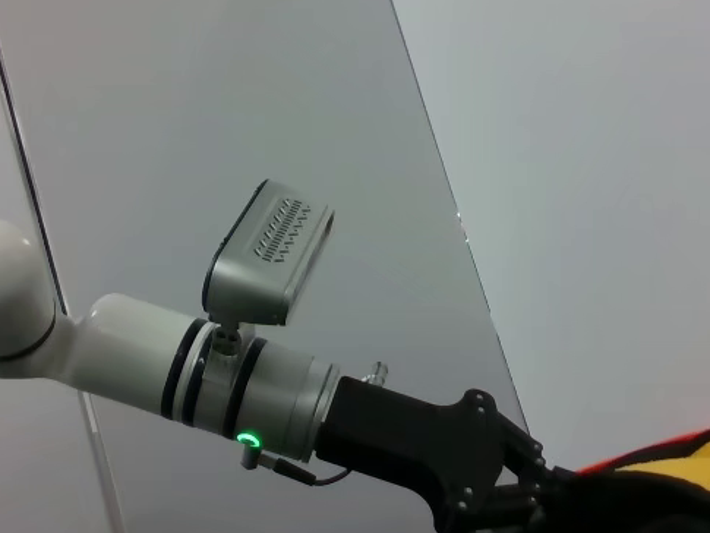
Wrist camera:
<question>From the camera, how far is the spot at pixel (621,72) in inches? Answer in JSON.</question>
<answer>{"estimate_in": 27.7}</answer>
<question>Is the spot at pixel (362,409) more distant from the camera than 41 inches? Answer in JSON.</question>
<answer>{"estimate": false}</answer>
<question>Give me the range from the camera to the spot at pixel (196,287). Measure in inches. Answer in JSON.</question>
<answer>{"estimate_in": 31.6}</answer>
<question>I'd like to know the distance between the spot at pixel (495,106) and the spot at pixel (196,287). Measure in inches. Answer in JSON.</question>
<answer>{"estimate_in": 12.8}</answer>
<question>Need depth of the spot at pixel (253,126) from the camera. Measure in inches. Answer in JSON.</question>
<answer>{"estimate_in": 34.1}</answer>
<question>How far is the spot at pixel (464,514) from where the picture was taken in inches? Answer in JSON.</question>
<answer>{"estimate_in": 18.6}</answer>
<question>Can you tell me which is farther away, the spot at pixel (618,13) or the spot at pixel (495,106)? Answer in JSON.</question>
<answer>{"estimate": "spot at pixel (495,106)"}</answer>
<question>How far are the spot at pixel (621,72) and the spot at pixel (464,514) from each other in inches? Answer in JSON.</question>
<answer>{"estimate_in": 15.6}</answer>
